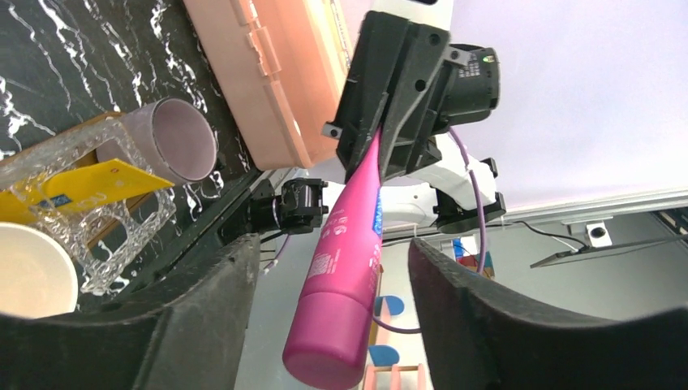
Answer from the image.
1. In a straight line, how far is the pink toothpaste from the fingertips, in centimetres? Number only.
5.1
